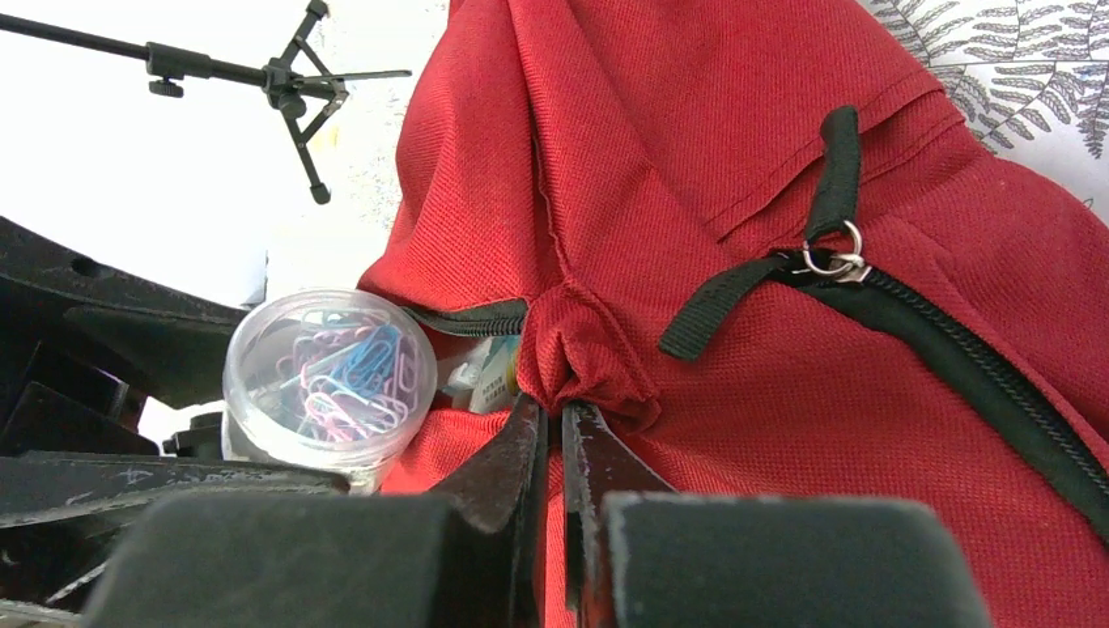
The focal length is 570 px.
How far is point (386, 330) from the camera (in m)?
0.172
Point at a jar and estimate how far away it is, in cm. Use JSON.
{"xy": [327, 373], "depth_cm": 16.4}
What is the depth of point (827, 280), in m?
0.156
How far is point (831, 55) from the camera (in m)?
0.174
